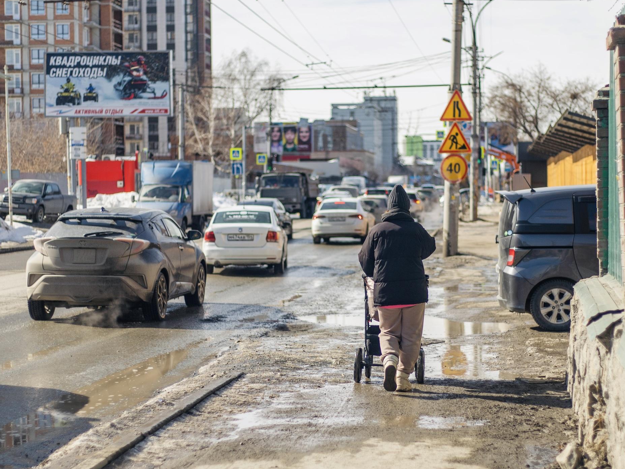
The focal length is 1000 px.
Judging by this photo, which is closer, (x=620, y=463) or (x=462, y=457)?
(x=620, y=463)

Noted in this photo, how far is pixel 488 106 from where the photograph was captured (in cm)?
6456

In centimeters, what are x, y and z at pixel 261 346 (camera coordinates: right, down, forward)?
(-56, 125, 1116)

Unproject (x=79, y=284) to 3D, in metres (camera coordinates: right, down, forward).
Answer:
(-3.00, 0.64, 13.05)

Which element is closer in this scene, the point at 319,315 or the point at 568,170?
the point at 319,315

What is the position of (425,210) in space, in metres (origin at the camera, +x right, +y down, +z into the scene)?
(8.47, -1.82, 74.83)

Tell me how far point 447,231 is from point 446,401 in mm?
16086

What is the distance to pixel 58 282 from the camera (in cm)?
1306

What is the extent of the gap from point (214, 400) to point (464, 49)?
36.4m

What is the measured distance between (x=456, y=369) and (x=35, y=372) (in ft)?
13.3

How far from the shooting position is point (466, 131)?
76.7 ft

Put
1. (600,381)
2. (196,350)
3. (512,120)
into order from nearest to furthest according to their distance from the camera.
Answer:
(600,381) → (196,350) → (512,120)

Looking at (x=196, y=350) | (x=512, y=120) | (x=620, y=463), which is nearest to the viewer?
(x=620, y=463)

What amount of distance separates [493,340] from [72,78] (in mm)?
43790

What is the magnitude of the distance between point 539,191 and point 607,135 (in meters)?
3.48

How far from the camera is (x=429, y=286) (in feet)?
58.4

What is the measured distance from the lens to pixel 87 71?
52.1 m

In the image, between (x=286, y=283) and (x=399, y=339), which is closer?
(x=399, y=339)

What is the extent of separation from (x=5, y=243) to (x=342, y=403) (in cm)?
2467

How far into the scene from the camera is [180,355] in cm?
1085

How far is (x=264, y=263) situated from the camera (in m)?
20.8

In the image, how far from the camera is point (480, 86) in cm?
4928

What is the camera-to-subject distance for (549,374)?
9183 millimetres
